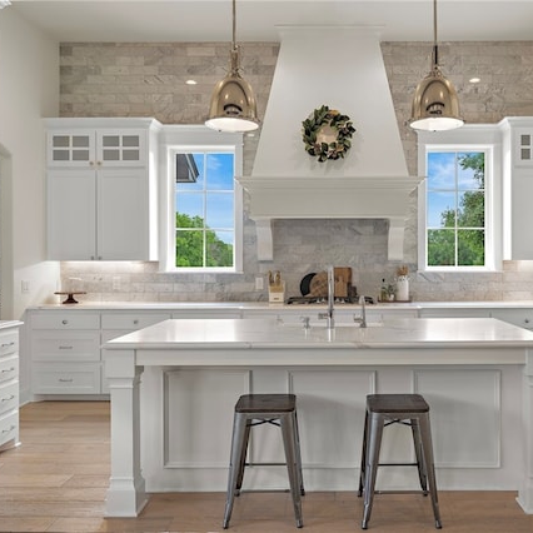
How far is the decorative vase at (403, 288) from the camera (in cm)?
570.3
